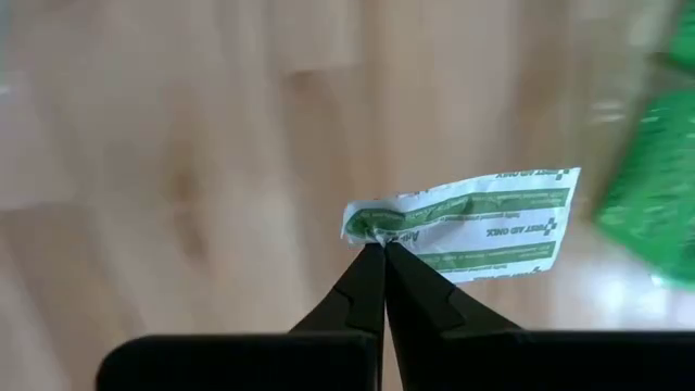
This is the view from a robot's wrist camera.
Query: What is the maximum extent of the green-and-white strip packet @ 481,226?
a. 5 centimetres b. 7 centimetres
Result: b.
